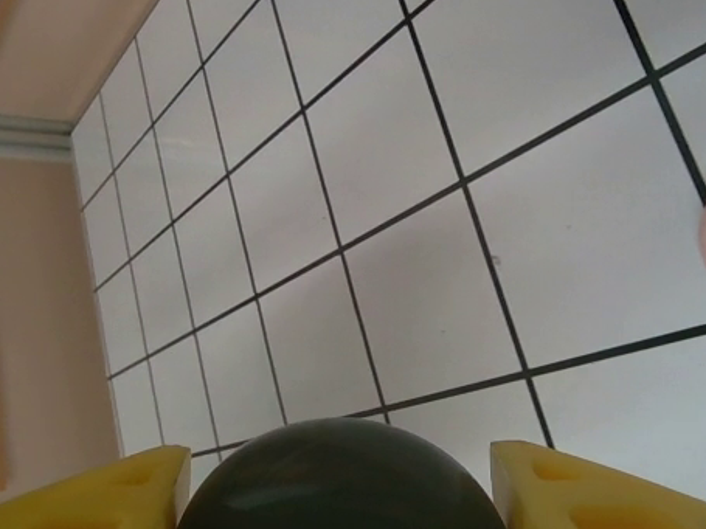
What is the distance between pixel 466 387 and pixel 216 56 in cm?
32.7

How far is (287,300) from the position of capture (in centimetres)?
42.7

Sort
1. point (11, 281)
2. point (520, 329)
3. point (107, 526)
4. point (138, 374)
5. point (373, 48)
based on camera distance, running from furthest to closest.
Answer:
point (11, 281) → point (138, 374) → point (373, 48) → point (520, 329) → point (107, 526)

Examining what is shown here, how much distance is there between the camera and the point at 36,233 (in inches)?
28.69

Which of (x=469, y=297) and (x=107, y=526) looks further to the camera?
(x=469, y=297)

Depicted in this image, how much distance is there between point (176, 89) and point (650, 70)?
0.40 m

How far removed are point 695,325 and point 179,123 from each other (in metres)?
0.43

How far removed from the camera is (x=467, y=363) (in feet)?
1.05

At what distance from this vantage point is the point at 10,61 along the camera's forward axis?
628mm

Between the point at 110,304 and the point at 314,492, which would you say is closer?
the point at 314,492

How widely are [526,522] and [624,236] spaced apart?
21.1cm

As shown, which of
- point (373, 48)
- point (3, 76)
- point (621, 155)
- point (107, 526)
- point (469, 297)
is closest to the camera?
point (107, 526)

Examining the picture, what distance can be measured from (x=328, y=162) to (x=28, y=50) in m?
0.43

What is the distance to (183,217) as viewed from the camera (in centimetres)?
53.0

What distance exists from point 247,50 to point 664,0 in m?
0.30

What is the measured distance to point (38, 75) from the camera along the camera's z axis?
2.174 ft

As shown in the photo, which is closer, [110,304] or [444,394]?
[444,394]

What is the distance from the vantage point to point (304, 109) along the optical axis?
407mm

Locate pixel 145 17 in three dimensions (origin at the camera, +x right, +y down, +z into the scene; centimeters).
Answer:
(-20.0, -23.8, 57.5)

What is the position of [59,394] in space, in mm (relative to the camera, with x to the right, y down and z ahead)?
(-334, 148, 685)

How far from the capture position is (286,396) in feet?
1.42

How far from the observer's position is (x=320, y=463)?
7.9 cm

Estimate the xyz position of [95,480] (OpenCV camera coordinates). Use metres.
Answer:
(-0.033, 0.028, 0.078)
